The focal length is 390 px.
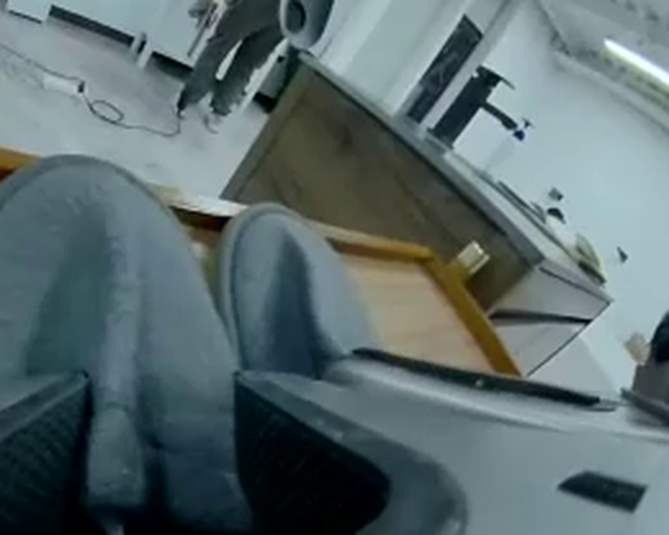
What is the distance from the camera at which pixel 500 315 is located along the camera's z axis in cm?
44.0

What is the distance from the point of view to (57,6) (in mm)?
1827

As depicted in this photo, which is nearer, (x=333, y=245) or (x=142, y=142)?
(x=333, y=245)

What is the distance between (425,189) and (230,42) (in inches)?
71.91

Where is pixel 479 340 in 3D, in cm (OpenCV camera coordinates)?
(12.4, 6.3, 35.9)

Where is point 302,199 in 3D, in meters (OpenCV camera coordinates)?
(-0.044, -0.099, 0.580)

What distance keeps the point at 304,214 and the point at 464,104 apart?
486 mm

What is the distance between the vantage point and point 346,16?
324.4cm

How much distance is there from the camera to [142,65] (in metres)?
2.132

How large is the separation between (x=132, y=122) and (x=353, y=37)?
2.495 metres

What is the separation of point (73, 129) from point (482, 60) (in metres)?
4.413

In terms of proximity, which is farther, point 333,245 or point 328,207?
point 328,207

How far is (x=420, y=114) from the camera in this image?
465.1 cm

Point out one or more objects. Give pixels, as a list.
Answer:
- grey fabric slipper [83,286]

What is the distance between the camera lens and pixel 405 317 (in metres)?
0.301

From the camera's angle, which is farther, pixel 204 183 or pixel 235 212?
pixel 204 183

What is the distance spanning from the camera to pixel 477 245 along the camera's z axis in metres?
0.411

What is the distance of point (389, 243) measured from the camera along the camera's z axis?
0.343 meters
